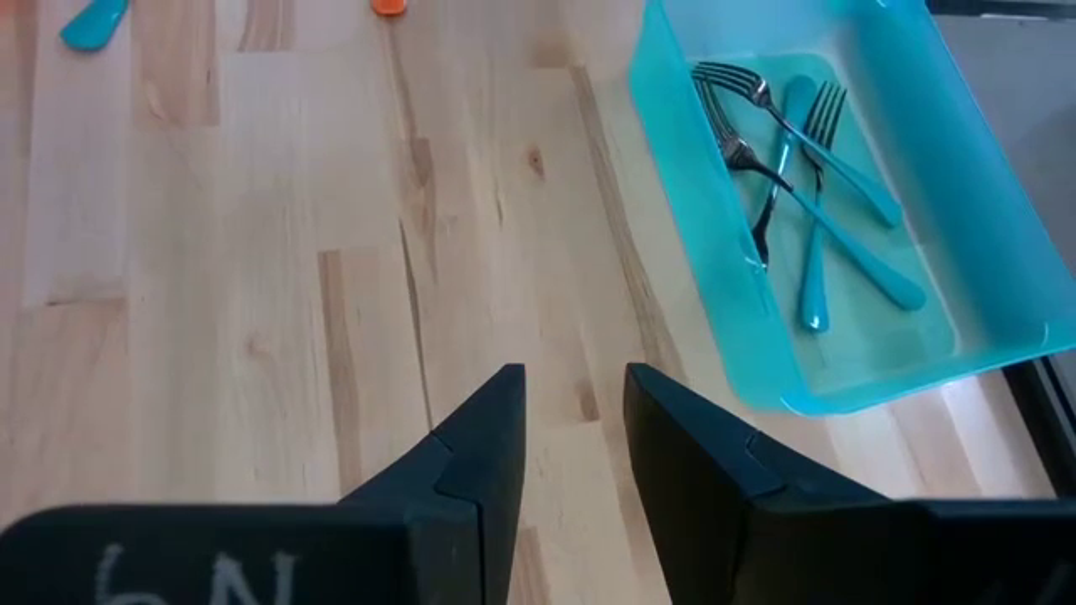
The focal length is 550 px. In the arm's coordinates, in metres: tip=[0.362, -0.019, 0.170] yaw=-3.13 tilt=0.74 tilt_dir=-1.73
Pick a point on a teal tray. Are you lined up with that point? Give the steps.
Teal tray: at (969, 246)
Spot straight below the gripper: (502, 461)
Error right in the picture ≈ 0.290 m
Error up in the picture ≈ 0.132 m
Picture right, in the arm's axes = (cos(yaw), sin(yaw)) = (cos(-3.13), sin(-3.13)) = (-1.000, -0.012)
Picture up, in the arm's axes = (-sin(yaw), cos(yaw)) = (0.012, -1.000)
Move = error right * picture right + error up * picture up = 0.290 * (-1.000, -0.012) + 0.132 * (0.012, -1.000) = (-0.288, -0.135) m
New position = tip + move = (0.362, -0.019) + (-0.288, -0.135) = (0.074, -0.154) m
Distance to move = sqrt((-0.288)^2 + (-0.135)^2) = 0.318 m
Lined up (within 0.02 m)? 0.318 >= 0.02, so no
